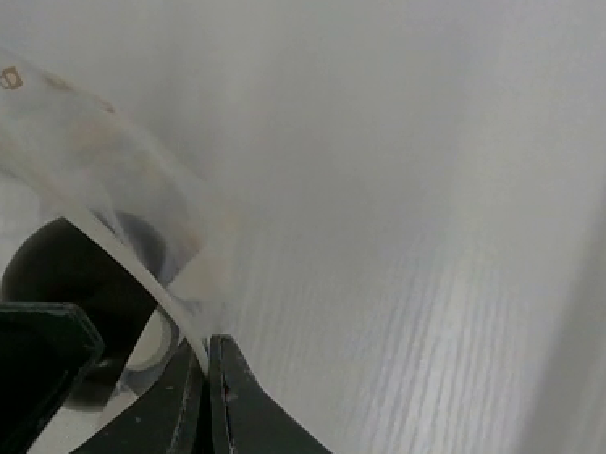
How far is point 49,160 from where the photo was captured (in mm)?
231

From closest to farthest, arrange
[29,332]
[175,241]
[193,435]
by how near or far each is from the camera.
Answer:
[193,435]
[29,332]
[175,241]

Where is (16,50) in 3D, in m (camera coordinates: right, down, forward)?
(-0.109, -0.067, 0.232)

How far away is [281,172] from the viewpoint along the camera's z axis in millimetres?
238

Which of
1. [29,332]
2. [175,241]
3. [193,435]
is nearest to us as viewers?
[193,435]

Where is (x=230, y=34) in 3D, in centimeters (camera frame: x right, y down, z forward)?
(-2.8, -7.2, 23.9)

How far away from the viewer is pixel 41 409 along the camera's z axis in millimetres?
114

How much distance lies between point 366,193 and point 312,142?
0.089 feet

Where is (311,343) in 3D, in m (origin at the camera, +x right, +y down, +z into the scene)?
(0.003, 0.043, 0.236)

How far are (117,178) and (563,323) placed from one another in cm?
17.4

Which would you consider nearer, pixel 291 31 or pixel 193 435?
pixel 193 435

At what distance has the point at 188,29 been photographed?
0.238 metres

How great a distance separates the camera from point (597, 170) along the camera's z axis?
0.247 m

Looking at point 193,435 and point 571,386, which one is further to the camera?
point 571,386

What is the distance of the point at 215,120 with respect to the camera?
0.237 metres

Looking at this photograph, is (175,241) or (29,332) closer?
(29,332)

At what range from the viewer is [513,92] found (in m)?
0.246

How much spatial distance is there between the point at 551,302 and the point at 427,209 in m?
0.057

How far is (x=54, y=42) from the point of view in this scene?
0.234 m

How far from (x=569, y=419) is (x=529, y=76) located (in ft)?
0.417

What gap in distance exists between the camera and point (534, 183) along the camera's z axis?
0.804 ft

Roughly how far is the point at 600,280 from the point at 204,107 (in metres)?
0.159

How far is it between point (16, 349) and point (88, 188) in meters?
0.131
